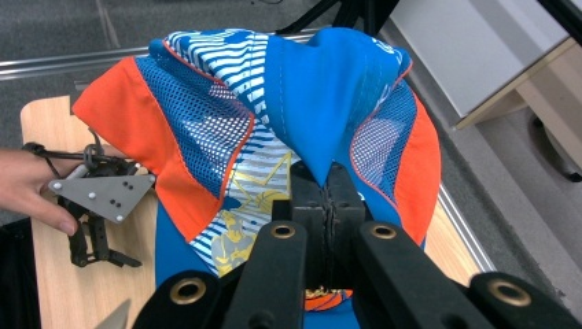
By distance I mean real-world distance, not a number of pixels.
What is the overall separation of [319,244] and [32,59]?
1.485m

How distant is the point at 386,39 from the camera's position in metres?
1.679

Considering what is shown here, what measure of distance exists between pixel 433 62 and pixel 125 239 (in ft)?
5.137

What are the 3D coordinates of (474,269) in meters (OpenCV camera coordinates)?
(0.309, 0.177, 0.498)

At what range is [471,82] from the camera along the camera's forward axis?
1.349 m

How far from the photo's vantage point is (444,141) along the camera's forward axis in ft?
4.695

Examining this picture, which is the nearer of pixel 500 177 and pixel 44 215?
pixel 44 215

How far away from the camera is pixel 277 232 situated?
0.071 m

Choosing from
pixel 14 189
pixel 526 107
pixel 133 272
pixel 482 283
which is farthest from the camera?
pixel 526 107

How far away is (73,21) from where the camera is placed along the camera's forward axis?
4.073 feet

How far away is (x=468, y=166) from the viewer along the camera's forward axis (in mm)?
1398

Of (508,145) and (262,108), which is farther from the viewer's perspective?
(508,145)

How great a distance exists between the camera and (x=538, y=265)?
49.09 inches

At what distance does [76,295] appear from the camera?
0.352 meters

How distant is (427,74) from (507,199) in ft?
2.323

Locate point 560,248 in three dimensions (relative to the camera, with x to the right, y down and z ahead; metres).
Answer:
(1.197, 0.376, 1.313)

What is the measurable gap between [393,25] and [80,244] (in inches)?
69.35

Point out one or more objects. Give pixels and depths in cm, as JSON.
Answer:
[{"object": "cap", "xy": [227, 124], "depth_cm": 12.7}]
